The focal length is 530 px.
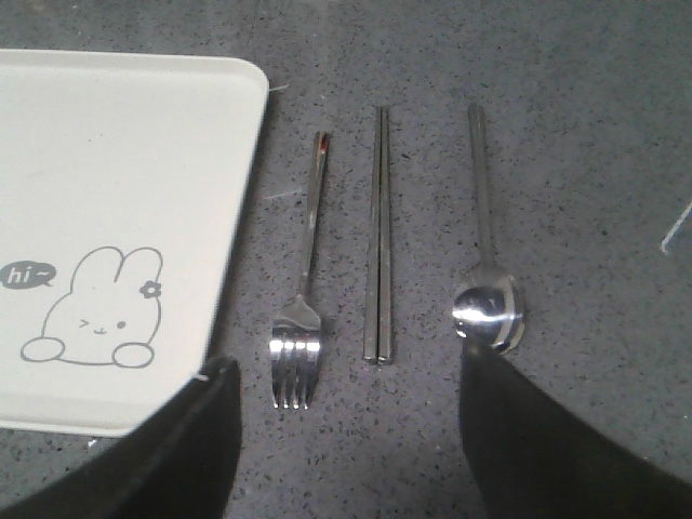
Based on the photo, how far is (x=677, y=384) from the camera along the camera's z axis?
0.836 ft

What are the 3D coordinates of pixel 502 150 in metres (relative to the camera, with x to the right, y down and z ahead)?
(0.103, -0.062, 0.344)

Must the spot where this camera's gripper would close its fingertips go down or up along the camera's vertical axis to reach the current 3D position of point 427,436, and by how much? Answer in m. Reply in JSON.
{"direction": "down", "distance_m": 0.054}

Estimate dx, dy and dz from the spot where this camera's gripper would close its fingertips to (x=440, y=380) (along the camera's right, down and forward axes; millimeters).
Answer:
(44, 33, 142)

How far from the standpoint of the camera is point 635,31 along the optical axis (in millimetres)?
413

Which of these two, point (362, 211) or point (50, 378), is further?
point (362, 211)

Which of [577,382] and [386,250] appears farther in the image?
[386,250]

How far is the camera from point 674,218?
310 mm

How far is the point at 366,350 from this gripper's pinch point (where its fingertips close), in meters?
0.151

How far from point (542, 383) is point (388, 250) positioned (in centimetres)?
10.3

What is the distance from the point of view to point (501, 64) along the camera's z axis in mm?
394

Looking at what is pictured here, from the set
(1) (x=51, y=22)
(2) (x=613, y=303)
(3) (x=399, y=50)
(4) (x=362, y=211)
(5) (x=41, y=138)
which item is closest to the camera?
(2) (x=613, y=303)

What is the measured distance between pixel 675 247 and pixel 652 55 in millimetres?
177

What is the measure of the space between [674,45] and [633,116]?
94 mm

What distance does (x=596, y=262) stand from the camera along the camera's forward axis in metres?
0.295

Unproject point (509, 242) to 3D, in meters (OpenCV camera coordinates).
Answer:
(0.095, -0.002, 0.304)

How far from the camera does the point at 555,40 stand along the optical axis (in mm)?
409

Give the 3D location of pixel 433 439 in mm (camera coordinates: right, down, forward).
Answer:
(41, 87, 243)

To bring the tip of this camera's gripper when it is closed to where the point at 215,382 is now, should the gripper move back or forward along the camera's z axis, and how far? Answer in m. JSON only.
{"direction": "back", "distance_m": 0.018}

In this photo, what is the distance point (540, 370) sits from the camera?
26.0 centimetres

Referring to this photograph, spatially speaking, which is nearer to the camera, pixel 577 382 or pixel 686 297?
pixel 577 382

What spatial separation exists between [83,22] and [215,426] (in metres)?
0.440

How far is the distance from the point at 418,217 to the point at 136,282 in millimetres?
163

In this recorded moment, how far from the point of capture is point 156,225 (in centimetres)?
31.3

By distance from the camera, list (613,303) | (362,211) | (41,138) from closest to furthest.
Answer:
(613,303) < (362,211) < (41,138)

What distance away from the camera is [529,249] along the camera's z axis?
301 millimetres
